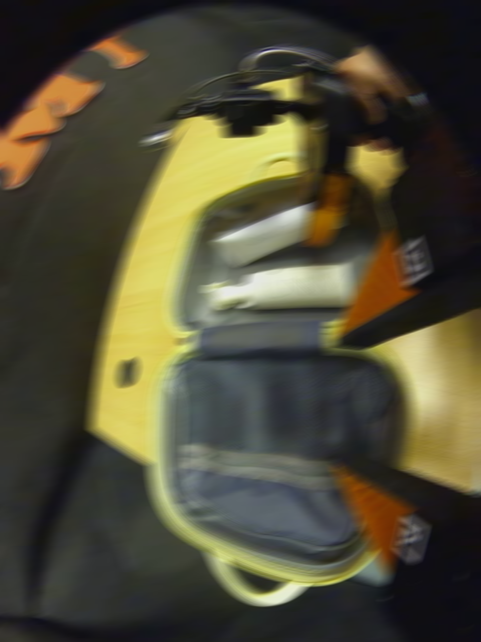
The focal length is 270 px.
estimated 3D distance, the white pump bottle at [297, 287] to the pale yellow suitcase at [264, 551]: 29.1 centimeters
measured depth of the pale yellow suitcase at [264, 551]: 18.6 centimeters
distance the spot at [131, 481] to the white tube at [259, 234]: 60.5 centimeters
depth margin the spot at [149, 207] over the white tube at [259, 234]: 31.6 centimeters
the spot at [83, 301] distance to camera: 46.1 centimeters
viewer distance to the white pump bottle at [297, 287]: 29.1 centimeters
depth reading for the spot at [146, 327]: 47.3 centimeters
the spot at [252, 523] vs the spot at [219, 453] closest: the spot at [252, 523]
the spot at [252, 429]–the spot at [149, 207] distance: 65.7 centimeters
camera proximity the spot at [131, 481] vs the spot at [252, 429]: the spot at [252, 429]
